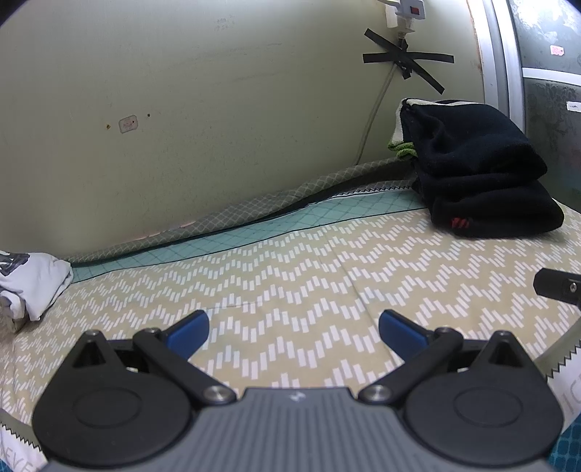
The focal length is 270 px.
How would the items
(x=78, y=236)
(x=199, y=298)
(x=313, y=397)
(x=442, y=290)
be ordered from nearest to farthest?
(x=313, y=397)
(x=442, y=290)
(x=199, y=298)
(x=78, y=236)

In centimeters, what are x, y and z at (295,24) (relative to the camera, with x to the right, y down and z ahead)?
(0.2, -39.1, 35.0)

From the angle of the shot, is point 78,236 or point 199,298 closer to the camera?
point 199,298

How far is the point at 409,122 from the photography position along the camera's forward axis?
34.4cm

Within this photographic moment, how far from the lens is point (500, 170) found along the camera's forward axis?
0.826 feet

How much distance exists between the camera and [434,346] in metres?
0.08

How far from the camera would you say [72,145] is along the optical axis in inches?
14.09

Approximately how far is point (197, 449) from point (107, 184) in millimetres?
524

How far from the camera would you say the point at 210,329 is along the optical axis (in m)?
0.22

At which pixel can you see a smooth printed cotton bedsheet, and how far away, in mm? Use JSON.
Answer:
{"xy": [309, 261], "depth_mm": 295}

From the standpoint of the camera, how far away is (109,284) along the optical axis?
0.32 metres

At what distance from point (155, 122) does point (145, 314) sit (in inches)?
12.98

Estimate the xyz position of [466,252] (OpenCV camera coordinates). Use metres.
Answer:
(0.188, 0.004, 0.252)

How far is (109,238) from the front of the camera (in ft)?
1.49

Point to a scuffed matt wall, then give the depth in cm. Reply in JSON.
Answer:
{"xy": [181, 108], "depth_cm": 38.8}

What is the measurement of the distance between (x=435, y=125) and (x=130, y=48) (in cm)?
51.9

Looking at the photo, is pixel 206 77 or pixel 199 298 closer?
pixel 199 298

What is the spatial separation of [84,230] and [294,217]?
0.43 m

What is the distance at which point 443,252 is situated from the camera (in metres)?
0.26
